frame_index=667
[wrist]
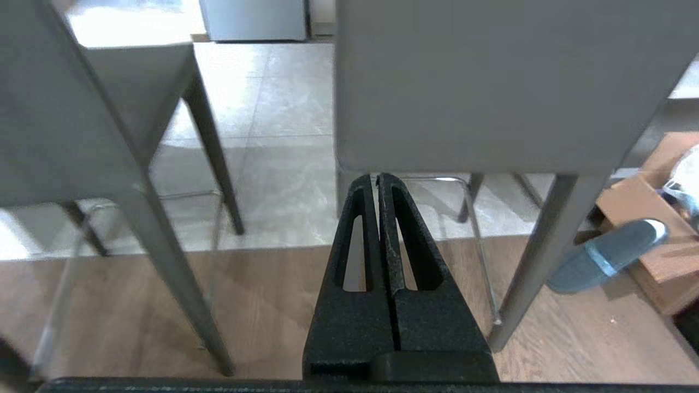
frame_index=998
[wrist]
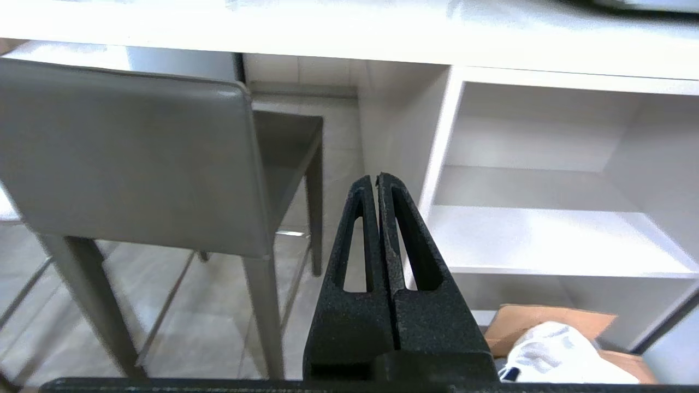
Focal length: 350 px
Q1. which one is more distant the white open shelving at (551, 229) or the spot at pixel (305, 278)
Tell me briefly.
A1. The spot at pixel (305, 278) is the more distant one.

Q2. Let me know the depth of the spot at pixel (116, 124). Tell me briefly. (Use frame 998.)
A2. About 381 millimetres.

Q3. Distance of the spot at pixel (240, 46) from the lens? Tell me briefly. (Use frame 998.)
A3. The spot at pixel (240, 46) sits about 364 millimetres away.

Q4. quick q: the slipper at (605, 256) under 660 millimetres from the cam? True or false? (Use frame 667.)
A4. false

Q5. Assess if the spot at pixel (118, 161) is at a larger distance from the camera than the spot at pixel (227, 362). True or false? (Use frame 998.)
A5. false

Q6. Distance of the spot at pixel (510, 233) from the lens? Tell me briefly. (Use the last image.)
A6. Roughly 667 millimetres.

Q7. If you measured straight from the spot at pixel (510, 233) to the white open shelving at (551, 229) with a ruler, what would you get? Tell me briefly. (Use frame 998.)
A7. They're about 89 millimetres apart.

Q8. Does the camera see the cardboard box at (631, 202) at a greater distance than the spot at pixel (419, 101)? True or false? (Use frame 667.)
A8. true

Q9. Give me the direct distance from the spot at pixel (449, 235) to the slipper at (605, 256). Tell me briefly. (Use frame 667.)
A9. About 384 millimetres.

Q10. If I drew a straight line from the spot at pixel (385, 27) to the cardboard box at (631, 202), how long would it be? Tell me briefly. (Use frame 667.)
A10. Around 908 millimetres.

